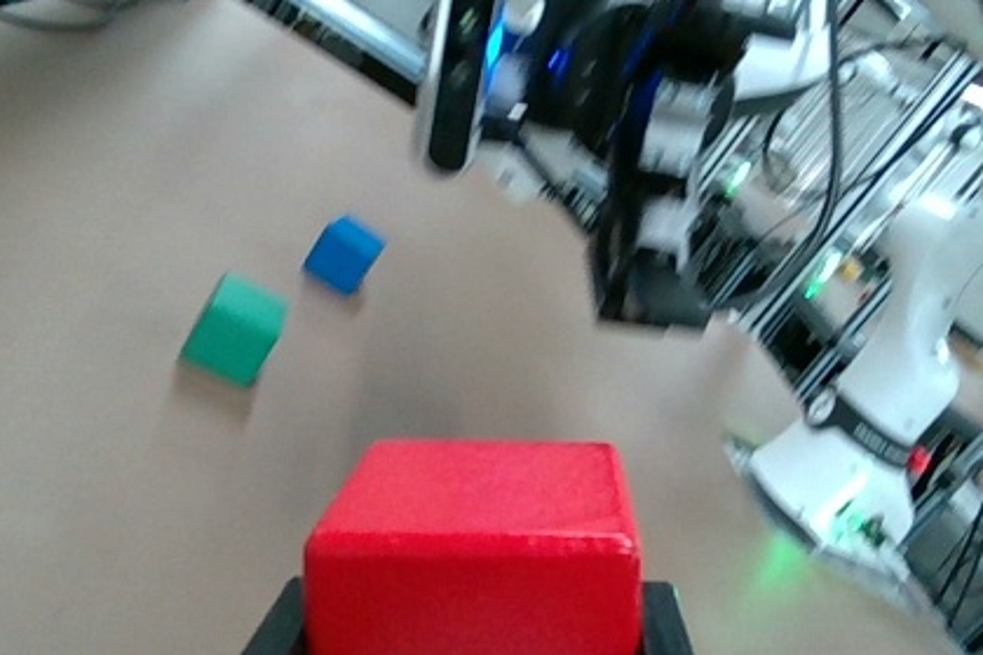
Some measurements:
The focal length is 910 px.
> Reading the picture as a north-up map, is the block near (472,569) further south than the blue cube near (348,245)?
yes
> If a radar at the camera scanned the scene, which of the block near (472,569) or the blue cube near (348,245) would give the shorter echo delay?
the block
> Of the statements the block near (472,569) is nearer or the blue cube near (348,245) is nearer, regarding closeness to the lens, which one holds?
the block is nearer
